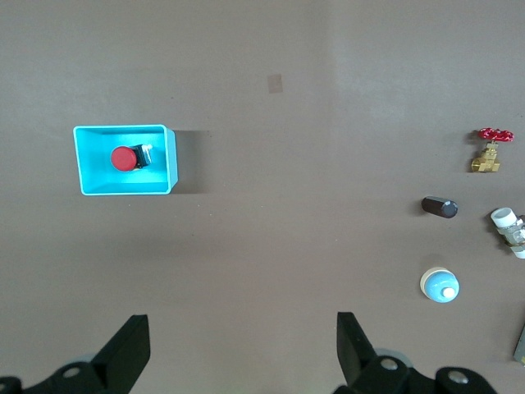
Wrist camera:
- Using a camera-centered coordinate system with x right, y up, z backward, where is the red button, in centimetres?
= (-21.6, 6.7, -48.3)
